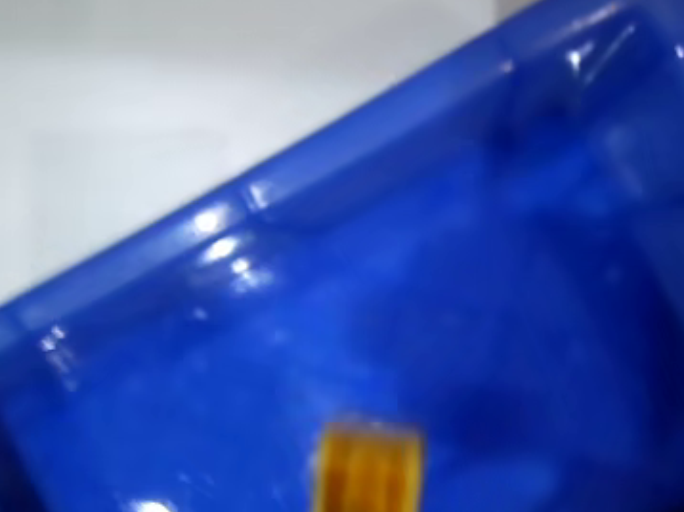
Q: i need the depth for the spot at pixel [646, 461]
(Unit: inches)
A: about 6.4 inches
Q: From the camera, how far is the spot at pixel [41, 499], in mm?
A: about 196 millimetres
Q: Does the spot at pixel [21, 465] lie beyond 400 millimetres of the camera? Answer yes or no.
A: no
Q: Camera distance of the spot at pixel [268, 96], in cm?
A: about 17.7 centimetres
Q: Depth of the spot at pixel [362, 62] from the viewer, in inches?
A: about 6.7 inches
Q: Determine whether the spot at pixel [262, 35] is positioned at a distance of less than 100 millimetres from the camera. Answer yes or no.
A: no
